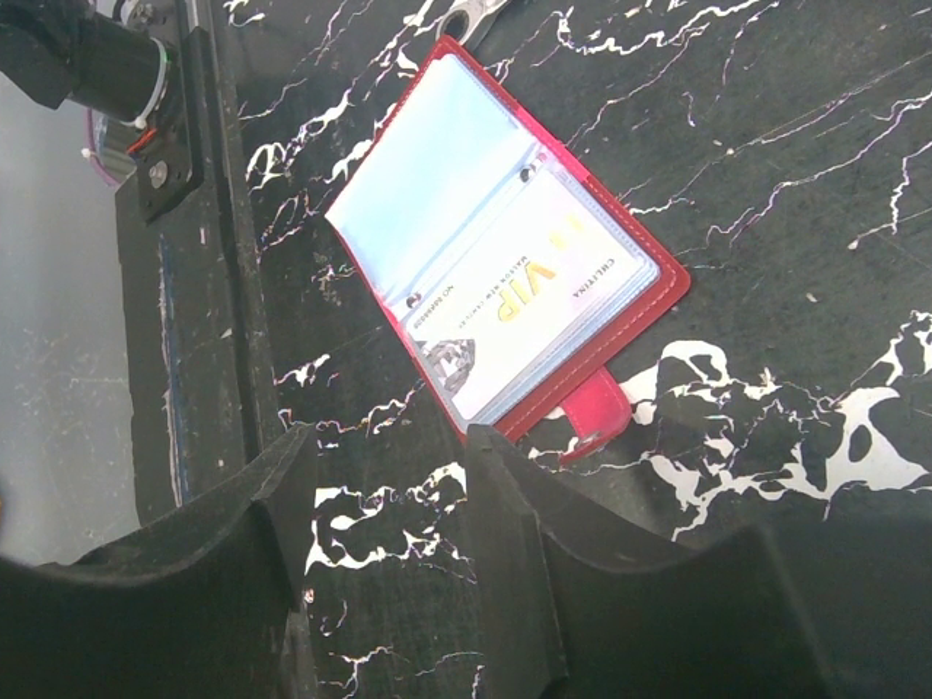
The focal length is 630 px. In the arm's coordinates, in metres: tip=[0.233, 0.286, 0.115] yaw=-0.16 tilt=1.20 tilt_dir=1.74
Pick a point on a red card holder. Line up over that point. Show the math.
Red card holder: at (580, 389)
Spot straight below the gripper: (572, 452)
Gap right in the image ≈ 0.006 m
Gap up in the image ≈ 0.022 m
Image right, in the arm's axes = (cos(yaw), sin(yaw)) = (cos(-0.16), sin(-0.16)) = (0.987, -0.159)
Image up, in the arm's axes = (-sin(yaw), cos(yaw)) = (0.159, 0.987)
Move = gap right * image right + gap up * image up = 0.006 * (0.987, -0.159) + 0.022 * (0.159, 0.987) = (0.009, 0.021) m
Goal = tip + move = (0.233, 0.286) + (0.009, 0.021) = (0.242, 0.307) m
Distance to move = sqrt(0.009^2 + 0.021^2) = 0.023 m
Lined up to begin with (within 0.02 m)? 0.023 >= 0.02, so no
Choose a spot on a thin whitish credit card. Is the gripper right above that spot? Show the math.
Thin whitish credit card: at (549, 275)
Spot straight below the gripper: (572, 452)
Gap right in the image ≈ 0.001 m
Gap up in the image ≈ 0.063 m
Image right, in the arm's axes = (cos(yaw), sin(yaw)) = (cos(-0.16), sin(-0.16)) = (0.987, -0.159)
Image up, in the arm's axes = (-sin(yaw), cos(yaw)) = (0.159, 0.987)
Move = gap right * image right + gap up * image up = 0.001 * (0.987, -0.159) + 0.063 * (0.159, 0.987) = (0.011, 0.062) m
Goal = tip + move = (0.233, 0.286) + (0.011, 0.062) = (0.244, 0.348) m
Distance to move = sqrt(0.011^2 + 0.062^2) = 0.063 m
Lined up (within 0.02 m)? 0.063 >= 0.02, so no
